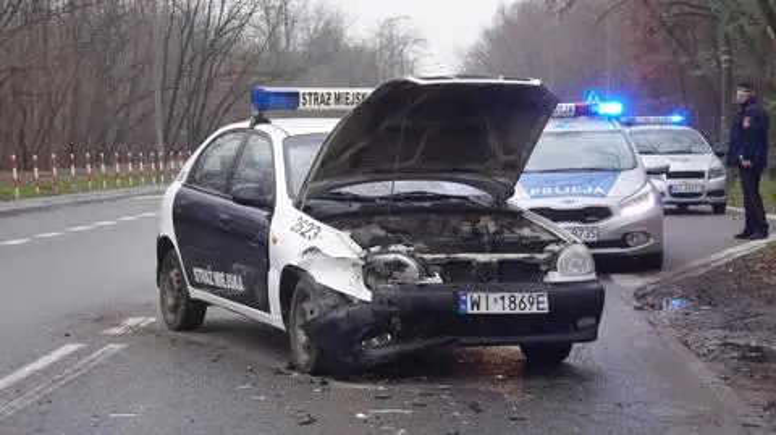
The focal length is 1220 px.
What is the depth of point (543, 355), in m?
7.711
